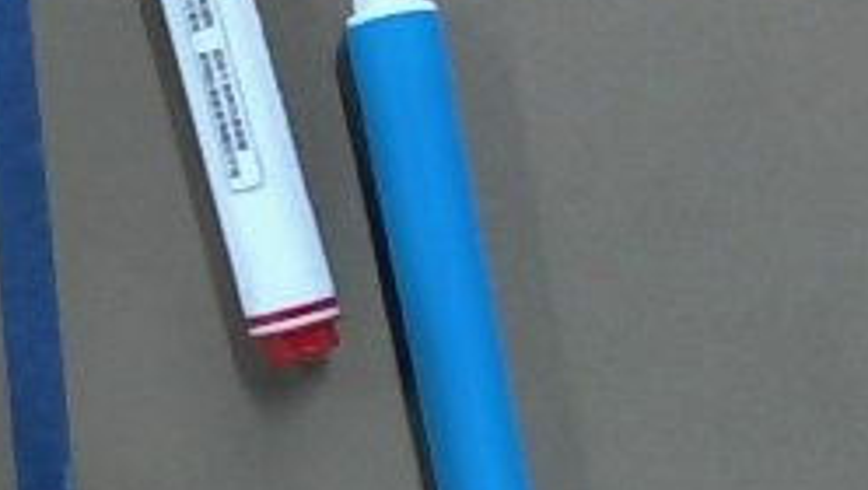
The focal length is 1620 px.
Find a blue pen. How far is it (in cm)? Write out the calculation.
Pixel: (400, 47)
Edge pixels: (419, 388), (505, 372)
Size in pixels = √((505 - 419)² + (388 - 372)²) = 87 px
Physical size ≈ 1.4 cm
Depth = focal length · physical size / size in pixels = 1620 · 1.4 / 87 = 26.1 cm
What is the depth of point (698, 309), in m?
0.274
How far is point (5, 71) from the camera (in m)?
0.275
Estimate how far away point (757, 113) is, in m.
0.273
